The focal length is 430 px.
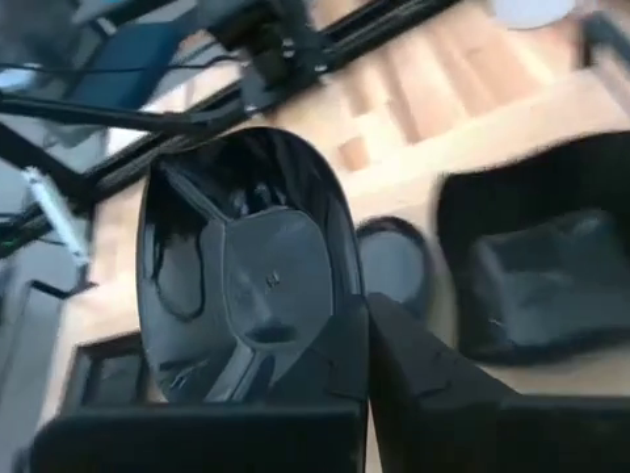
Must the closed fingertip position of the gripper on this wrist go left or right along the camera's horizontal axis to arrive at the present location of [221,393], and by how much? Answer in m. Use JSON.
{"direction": "left", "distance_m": 0.042}

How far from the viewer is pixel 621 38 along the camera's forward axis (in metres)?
0.197

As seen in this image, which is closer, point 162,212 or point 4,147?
point 162,212

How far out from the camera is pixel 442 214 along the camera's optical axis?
190 mm

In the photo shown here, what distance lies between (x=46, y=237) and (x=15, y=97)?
0.849 feet

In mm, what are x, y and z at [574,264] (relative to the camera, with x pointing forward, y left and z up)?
(161, -100, -11)

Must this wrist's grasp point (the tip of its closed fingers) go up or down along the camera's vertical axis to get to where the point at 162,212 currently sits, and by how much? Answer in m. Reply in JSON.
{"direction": "up", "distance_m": 0.028}

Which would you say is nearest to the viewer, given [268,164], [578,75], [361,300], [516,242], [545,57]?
[361,300]

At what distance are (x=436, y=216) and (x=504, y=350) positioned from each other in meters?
0.065

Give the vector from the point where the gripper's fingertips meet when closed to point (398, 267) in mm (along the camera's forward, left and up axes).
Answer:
(95, -27, 4)

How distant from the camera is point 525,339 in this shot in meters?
0.150

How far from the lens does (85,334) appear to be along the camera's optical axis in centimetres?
31.2

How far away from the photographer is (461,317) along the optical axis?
16.7cm

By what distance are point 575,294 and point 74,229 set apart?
646 mm

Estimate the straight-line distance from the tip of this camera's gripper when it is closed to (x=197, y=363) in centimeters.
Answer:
6.1

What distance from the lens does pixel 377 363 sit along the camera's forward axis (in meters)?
0.082

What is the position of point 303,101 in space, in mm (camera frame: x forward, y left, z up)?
(556, 14, 175)

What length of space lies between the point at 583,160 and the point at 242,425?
18.1 centimetres

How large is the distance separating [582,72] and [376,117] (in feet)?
0.886

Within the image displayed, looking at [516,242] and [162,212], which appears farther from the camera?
[516,242]

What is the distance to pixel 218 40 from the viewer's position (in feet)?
1.642

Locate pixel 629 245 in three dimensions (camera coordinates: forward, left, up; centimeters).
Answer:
(15.6, -11.8, -0.3)

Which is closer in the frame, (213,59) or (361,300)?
(361,300)

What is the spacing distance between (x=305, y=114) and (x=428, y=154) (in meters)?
0.325

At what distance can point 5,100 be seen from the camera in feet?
1.726

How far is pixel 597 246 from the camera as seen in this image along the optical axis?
0.162 m

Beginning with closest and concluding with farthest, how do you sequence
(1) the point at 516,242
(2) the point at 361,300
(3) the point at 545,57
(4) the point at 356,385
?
1. (4) the point at 356,385
2. (2) the point at 361,300
3. (1) the point at 516,242
4. (3) the point at 545,57
